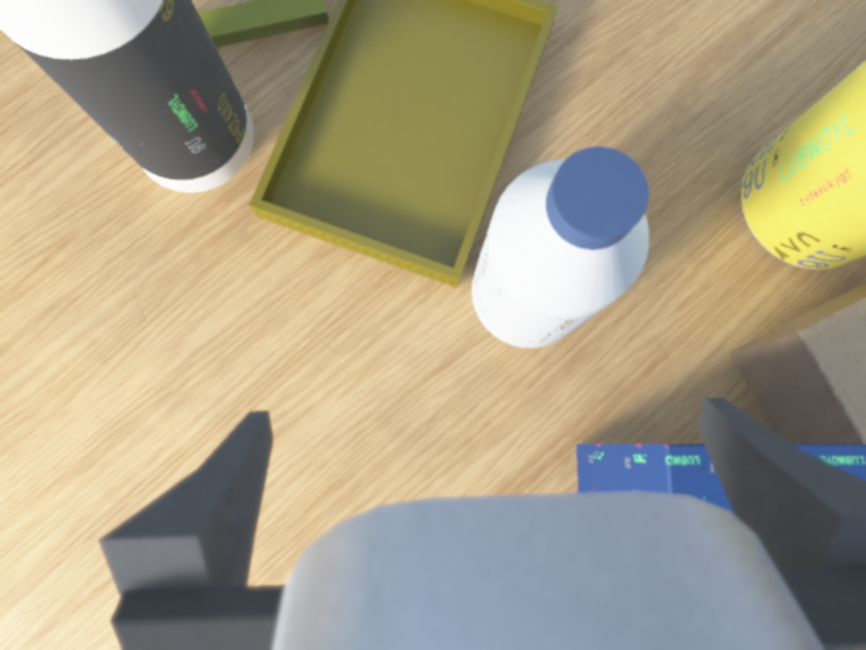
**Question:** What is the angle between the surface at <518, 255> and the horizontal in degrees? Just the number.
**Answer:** 58

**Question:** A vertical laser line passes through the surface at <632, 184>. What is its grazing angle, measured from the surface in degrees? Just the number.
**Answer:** 90

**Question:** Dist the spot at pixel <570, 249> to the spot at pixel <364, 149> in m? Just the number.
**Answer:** 0.163

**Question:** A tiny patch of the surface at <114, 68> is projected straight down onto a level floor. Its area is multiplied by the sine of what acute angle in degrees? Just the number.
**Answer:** 0

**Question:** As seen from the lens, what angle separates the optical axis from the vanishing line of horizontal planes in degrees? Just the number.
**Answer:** 80

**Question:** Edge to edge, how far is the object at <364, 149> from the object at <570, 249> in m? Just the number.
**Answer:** 0.006

